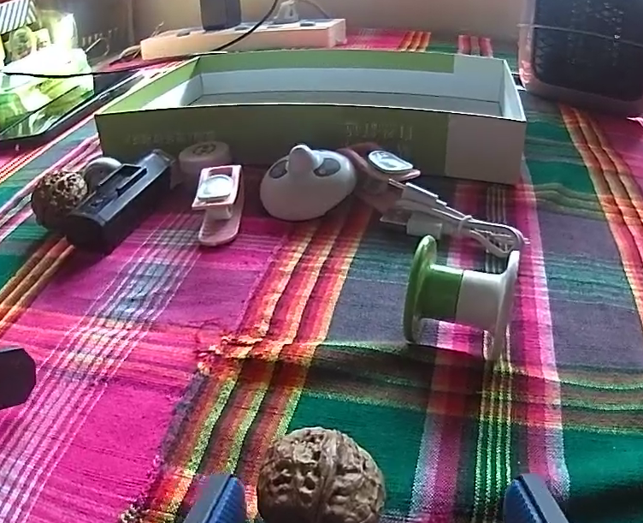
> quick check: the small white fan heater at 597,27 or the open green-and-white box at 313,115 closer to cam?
the open green-and-white box
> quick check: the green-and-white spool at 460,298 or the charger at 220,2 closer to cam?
the green-and-white spool
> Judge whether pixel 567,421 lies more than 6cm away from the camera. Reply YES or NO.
YES
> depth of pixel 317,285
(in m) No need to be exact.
0.19m
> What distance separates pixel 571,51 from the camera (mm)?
351mm
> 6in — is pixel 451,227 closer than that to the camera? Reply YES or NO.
NO
